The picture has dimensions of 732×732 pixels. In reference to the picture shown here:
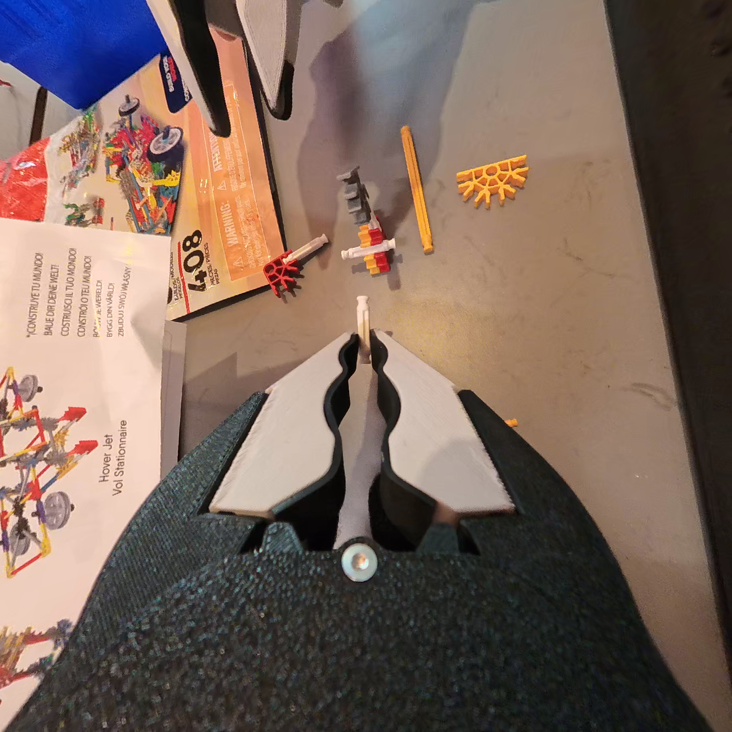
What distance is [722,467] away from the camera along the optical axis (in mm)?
126

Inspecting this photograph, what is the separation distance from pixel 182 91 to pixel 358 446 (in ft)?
1.033

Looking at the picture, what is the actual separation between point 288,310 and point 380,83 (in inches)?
6.70

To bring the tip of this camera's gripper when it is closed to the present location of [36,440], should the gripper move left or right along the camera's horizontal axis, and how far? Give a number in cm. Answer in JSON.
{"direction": "left", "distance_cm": 9.3}

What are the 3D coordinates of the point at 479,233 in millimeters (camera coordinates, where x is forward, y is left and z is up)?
(179, -66, 78)

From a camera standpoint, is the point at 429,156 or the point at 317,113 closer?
the point at 429,156

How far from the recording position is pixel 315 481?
68mm

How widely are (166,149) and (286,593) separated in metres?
0.331

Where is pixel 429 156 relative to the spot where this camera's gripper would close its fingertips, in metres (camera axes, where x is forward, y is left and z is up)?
(0.043, -0.040, 0.117)

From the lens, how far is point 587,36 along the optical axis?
0.177m

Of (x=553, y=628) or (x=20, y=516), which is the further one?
(x=20, y=516)

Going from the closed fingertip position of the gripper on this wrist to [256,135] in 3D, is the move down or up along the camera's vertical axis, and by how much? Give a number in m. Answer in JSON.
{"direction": "up", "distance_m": 0.150}

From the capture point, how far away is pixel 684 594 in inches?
5.23

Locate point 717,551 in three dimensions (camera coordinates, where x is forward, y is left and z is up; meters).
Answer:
(0.128, -0.147, -0.078)

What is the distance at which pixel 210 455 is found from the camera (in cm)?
7.5

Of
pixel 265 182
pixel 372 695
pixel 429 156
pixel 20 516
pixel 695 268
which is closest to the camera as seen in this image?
pixel 372 695

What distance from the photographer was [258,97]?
0.800ft

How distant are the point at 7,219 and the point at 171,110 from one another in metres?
0.239

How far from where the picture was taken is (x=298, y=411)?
8.8 cm

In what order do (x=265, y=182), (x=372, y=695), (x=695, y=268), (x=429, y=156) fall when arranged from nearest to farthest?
(x=372, y=695) → (x=695, y=268) → (x=429, y=156) → (x=265, y=182)

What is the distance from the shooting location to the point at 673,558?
0.445ft

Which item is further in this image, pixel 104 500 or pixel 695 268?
pixel 695 268

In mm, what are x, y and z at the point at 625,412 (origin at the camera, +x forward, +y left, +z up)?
(148, -125, -22)

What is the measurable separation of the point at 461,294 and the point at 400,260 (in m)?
0.044

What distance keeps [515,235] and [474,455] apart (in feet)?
0.490

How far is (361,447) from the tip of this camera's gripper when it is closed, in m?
0.071

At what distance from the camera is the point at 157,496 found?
6.6cm
